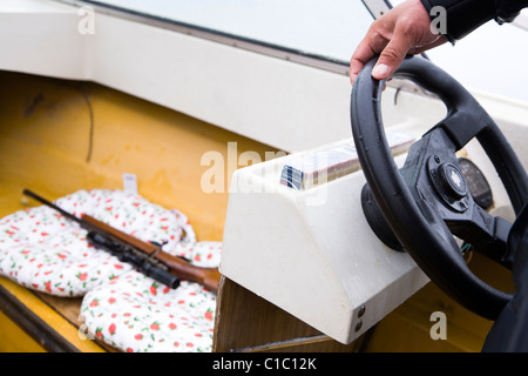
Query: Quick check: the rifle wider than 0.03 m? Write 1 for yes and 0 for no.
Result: 1
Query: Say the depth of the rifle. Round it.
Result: 2.3 m
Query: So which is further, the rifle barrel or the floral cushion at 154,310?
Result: The rifle barrel
